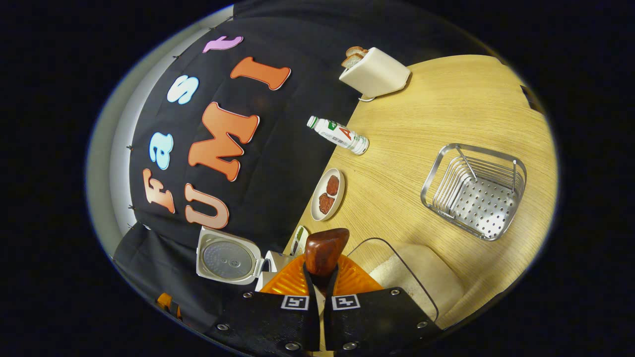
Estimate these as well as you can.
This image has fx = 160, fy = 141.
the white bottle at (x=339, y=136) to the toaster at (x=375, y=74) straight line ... 23.4 centimetres
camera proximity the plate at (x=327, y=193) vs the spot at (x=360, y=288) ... the spot at (x=360, y=288)
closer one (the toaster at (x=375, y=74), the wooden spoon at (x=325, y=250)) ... the wooden spoon
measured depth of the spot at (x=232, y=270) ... 40.2 centimetres
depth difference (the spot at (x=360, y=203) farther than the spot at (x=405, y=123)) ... 7.8 centimetres
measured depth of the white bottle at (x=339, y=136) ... 41.3 centimetres
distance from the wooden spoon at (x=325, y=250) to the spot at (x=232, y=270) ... 52.1 centimetres
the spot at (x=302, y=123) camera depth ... 69.8 centimetres
